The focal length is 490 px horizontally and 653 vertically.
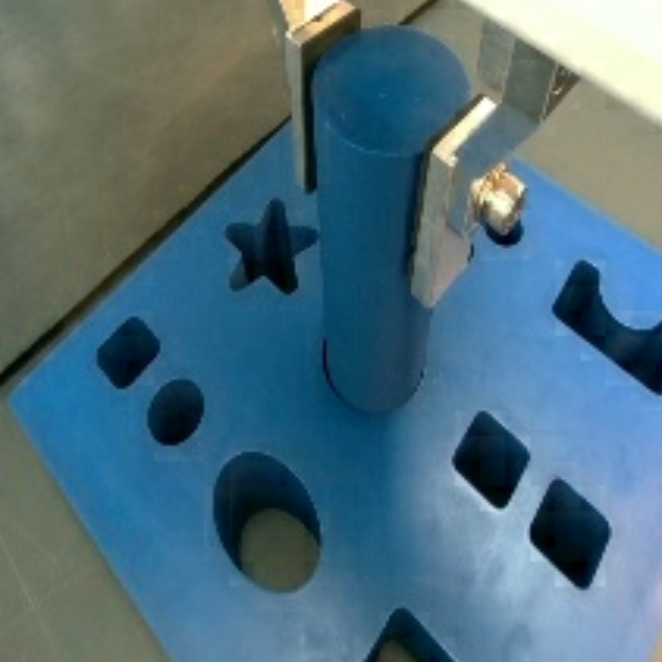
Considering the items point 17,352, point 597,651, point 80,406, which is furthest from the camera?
point 17,352

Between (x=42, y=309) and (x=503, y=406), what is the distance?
24.3 centimetres

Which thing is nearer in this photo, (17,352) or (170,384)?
(170,384)

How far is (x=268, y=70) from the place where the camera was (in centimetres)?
33.1

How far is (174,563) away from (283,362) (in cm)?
7.2

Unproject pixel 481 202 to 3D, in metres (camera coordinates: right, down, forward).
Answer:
(0.037, -0.024, 0.119)

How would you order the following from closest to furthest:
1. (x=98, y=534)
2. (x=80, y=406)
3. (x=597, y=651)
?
(x=597, y=651) < (x=98, y=534) < (x=80, y=406)

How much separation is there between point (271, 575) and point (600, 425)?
0.486 feet

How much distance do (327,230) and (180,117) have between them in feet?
0.659

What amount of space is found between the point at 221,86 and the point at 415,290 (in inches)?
8.94

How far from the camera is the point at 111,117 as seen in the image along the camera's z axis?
0.285m

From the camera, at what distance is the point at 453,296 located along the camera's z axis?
22.1 centimetres

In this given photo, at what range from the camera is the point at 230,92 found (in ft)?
1.046

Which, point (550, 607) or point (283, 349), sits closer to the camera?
point (550, 607)

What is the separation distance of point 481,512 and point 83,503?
15.0 cm

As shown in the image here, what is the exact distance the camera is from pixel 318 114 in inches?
4.92

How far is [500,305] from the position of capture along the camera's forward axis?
0.218 m

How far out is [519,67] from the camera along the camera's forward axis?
10.2 centimetres

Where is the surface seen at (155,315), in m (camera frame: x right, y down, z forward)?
(-0.080, -0.005, 0.225)

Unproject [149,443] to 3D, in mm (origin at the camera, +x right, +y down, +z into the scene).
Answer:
(-72, 34, 198)

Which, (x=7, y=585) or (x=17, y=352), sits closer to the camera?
(x=7, y=585)

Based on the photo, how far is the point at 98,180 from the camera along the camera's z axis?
28.3cm

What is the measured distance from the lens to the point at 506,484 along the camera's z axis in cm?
21.0
